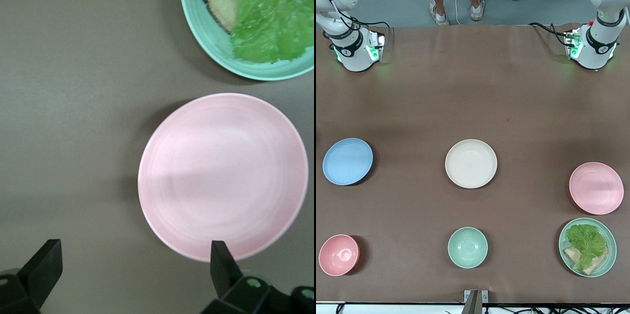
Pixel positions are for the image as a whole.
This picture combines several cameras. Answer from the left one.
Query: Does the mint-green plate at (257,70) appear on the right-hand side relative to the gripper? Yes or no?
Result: yes
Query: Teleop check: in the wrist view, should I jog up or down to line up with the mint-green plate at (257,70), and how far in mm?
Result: up by 153mm
